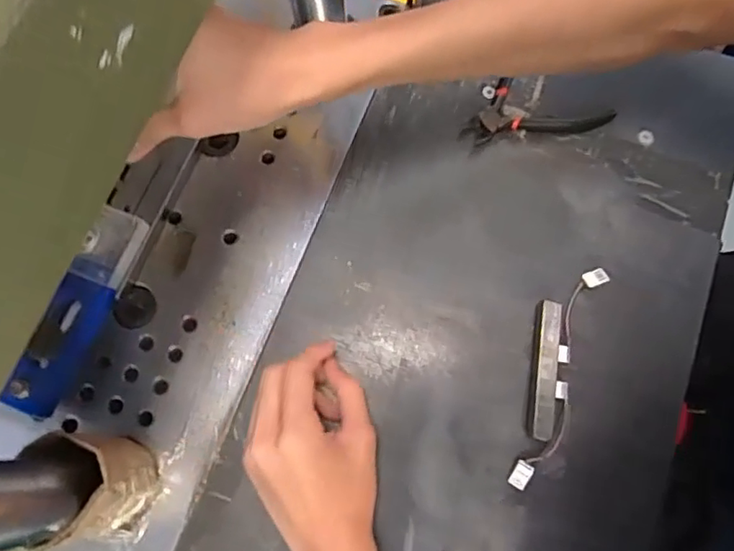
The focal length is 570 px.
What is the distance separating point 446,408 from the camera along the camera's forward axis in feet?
1.376

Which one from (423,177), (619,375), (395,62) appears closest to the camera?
(395,62)

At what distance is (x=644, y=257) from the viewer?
0.439m

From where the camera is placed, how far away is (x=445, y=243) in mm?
452

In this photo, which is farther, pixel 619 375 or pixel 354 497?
pixel 619 375

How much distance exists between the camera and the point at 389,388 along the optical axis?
1.385 ft

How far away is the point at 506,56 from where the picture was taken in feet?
1.176

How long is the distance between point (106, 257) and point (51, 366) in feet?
0.384

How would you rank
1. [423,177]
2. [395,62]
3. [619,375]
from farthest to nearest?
[423,177] > [619,375] > [395,62]

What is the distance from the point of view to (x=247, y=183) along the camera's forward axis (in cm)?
46.6

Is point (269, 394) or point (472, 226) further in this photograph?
point (472, 226)

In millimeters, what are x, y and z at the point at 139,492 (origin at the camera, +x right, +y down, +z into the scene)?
(-148, 140, 367)

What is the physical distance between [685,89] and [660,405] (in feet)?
0.939

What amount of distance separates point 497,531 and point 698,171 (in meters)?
0.324

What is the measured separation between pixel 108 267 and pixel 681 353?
40.3 cm

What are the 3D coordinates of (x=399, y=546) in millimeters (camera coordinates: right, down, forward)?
(22, 187, 393)

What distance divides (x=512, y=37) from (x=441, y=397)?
0.816 ft

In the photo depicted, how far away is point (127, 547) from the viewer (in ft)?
1.300

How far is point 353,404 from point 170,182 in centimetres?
23.6

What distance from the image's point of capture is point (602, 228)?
0.448 metres

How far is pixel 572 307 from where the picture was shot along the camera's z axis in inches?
16.90

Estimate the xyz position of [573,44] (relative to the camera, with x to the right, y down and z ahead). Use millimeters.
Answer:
(130, -146, 358)

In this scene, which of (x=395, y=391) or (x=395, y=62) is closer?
(x=395, y=62)
